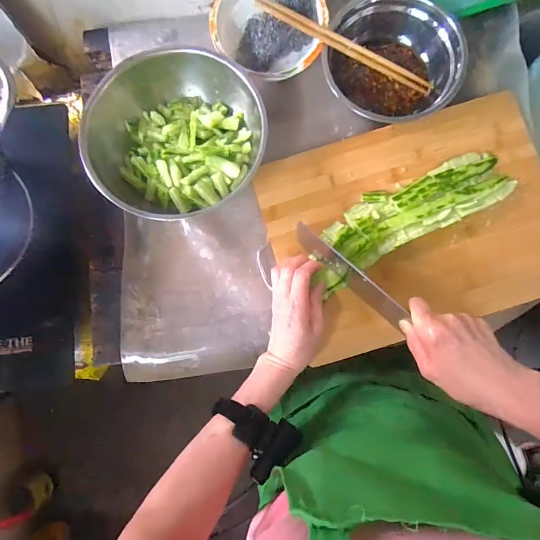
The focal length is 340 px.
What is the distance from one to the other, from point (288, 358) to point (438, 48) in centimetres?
45.1

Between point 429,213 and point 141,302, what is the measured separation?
395mm

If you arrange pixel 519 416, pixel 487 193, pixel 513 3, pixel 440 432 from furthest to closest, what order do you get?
pixel 513 3, pixel 487 193, pixel 440 432, pixel 519 416

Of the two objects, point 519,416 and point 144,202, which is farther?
point 144,202

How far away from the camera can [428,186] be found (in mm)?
432

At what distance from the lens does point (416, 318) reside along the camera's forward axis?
1.108ft

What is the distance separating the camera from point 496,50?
0.495 meters

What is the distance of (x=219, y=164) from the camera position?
0.443 m

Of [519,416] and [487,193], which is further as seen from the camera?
[487,193]

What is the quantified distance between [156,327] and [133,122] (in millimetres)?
281

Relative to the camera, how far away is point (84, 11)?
19.62 inches

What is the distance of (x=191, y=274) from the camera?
467mm

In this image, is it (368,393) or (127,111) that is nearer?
(368,393)

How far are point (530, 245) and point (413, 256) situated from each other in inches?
5.86

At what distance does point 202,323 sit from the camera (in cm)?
46.2

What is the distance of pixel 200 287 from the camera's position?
46.6cm

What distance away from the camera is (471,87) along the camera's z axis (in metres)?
0.495

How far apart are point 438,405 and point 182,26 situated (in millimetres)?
602

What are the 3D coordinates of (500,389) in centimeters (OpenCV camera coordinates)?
(19.7, 10.3, 28.8)

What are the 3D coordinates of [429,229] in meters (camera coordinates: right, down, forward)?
(0.204, -0.052, 0.430)

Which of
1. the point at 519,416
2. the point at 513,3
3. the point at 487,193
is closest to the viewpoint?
the point at 519,416

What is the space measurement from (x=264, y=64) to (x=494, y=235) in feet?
1.264

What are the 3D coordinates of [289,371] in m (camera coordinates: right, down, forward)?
(0.023, 0.117, 0.391)
